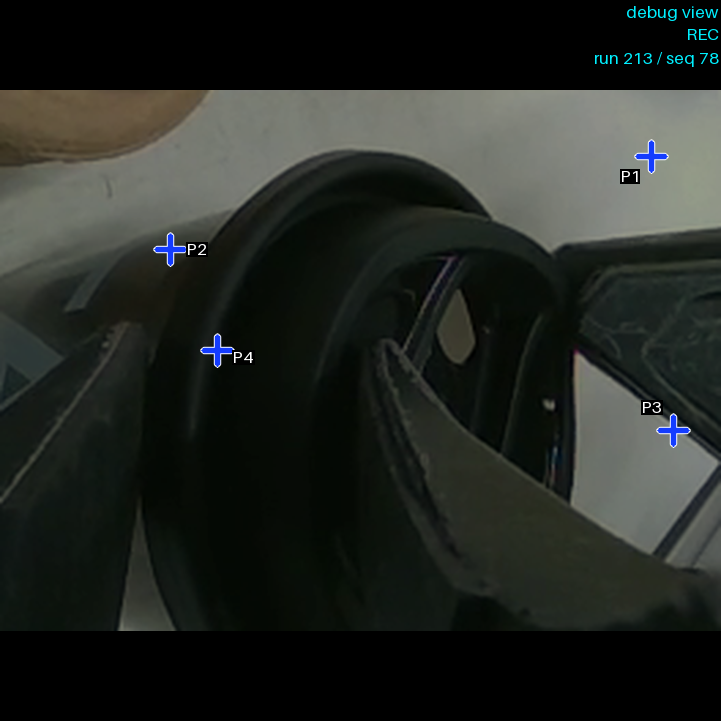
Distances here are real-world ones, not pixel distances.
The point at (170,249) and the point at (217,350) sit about 31 mm from each other.
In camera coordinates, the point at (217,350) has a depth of 145 mm.
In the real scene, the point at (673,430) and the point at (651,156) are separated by 120 mm, point to point.
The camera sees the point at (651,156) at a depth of 471 mm.
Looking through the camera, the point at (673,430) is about 489 mm away.
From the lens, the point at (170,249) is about 169 mm away.
